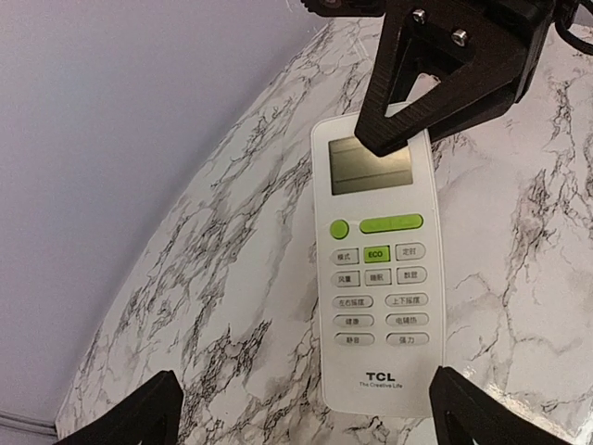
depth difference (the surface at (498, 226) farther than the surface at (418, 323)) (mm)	119
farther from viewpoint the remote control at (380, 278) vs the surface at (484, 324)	surface at (484, 324)
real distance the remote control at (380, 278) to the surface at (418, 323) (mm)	24
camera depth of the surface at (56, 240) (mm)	419
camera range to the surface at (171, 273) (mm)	434
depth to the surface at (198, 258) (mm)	415
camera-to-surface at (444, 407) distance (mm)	81
